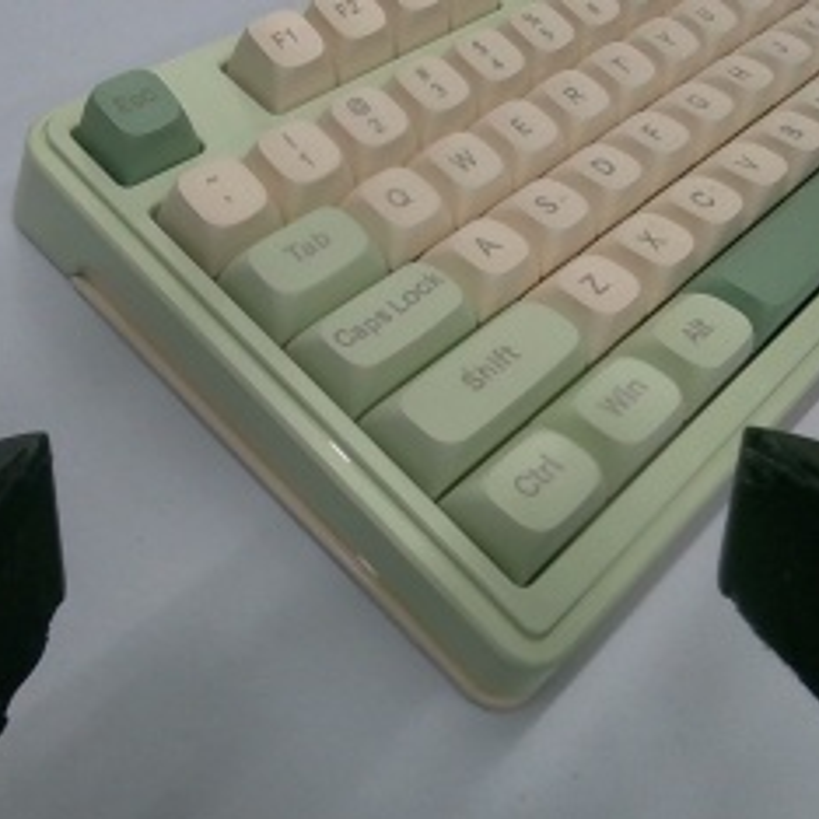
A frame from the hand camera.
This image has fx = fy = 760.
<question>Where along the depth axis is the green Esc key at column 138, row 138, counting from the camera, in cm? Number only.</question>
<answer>14.3</answer>
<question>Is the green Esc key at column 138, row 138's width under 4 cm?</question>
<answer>Yes.</answer>
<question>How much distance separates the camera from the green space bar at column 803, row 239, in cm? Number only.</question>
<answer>15.3</answer>
